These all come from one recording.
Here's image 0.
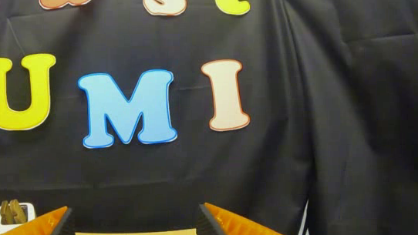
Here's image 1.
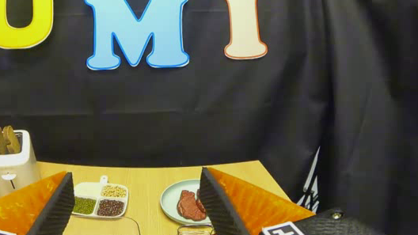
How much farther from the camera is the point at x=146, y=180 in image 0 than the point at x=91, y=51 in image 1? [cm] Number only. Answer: 14.1
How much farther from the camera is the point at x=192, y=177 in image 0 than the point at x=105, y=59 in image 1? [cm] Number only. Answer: 17.4
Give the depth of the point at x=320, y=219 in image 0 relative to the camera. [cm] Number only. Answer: 85.4
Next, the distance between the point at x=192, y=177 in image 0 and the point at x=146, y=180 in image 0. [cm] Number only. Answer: 17.3
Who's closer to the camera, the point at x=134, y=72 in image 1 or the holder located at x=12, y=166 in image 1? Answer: holder located at x=12, y=166 in image 1
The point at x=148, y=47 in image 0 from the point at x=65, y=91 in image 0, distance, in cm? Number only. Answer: 36.4
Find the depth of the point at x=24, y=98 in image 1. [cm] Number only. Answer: 68.0
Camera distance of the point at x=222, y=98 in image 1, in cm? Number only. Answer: 90.7
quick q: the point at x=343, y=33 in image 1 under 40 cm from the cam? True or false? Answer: False
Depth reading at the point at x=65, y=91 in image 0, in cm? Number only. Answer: 76.1
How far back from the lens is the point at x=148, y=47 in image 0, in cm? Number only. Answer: 88.7
